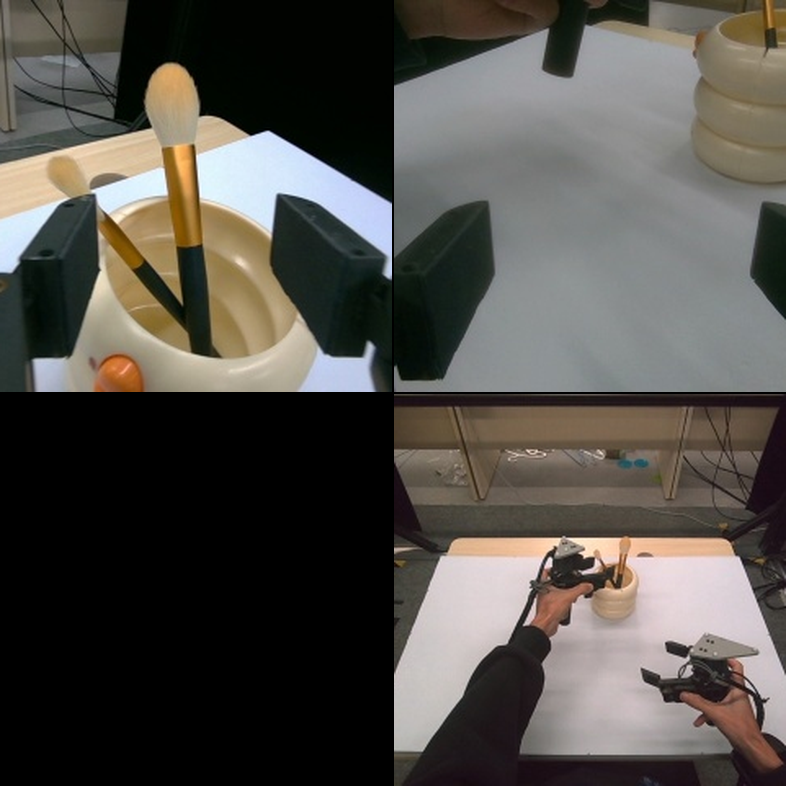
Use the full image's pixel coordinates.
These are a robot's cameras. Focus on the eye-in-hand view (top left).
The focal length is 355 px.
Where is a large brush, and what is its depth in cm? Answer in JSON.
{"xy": [184, 203], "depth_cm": 15.4}
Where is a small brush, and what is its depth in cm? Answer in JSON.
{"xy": [79, 178], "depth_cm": 10.0}
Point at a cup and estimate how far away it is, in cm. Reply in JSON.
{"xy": [254, 343], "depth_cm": 17.2}
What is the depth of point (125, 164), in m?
0.40
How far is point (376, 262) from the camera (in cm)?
6.9
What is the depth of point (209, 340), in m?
0.16
